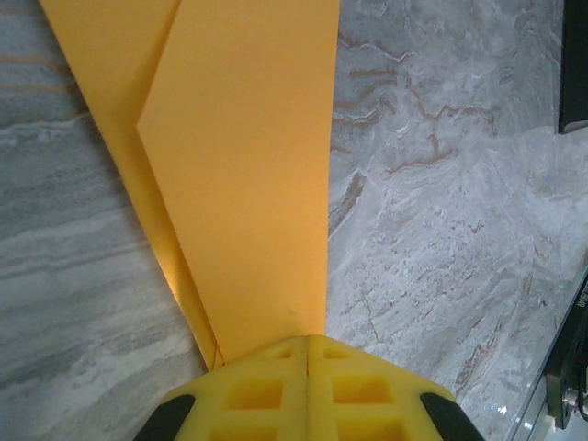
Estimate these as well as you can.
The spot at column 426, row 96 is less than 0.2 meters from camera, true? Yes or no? yes
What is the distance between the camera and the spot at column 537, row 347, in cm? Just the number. 24.4
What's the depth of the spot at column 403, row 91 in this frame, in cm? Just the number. 11.5
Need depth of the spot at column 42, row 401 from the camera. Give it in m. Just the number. 0.058
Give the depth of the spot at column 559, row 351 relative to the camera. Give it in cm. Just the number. 27.3
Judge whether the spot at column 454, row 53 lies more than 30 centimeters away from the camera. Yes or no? no
